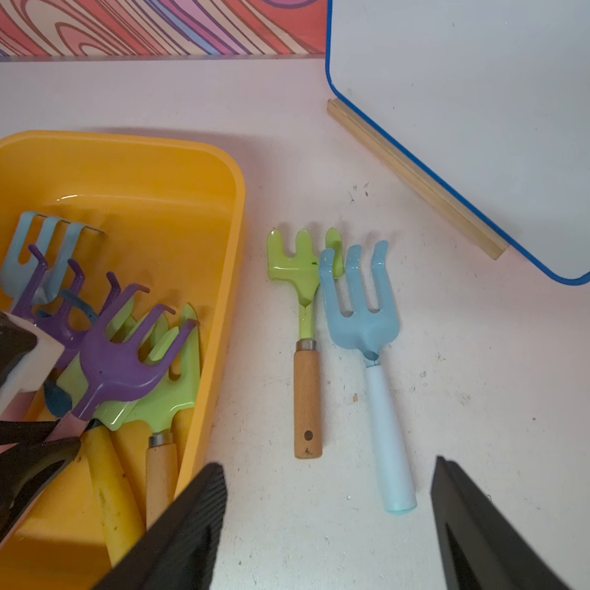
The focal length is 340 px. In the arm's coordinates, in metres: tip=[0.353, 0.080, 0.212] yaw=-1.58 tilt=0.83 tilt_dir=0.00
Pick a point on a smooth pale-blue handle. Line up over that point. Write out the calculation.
Smooth pale-blue handle: pixel (395, 480)
Spot straight below the gripper: (337, 446)
Offset right in the picture ≈ 0.044 m
Offset up in the picture ≈ -0.022 m
Picture right, in the arm's axes = (cos(yaw), sin(yaw)) = (cos(-1.58), sin(-1.58)) = (-0.009, -1.000)
Picture up, in the arm's axes = (-sin(yaw), cos(yaw)) = (1.000, -0.009)
Move = offset right * picture right + offset up * picture up = 0.044 * (-0.009, -1.000) + (-0.022) * (1.000, -0.009) = (-0.022, -0.044) m
New position = tip + move = (0.353, 0.080) + (-0.022, -0.044) = (0.331, 0.036) m
Length of the move = sqrt((-0.022)^2 + (-0.044)^2) = 0.049 m
Lined up before the move (within 0.02 m)? 0.049 >= 0.02, so no
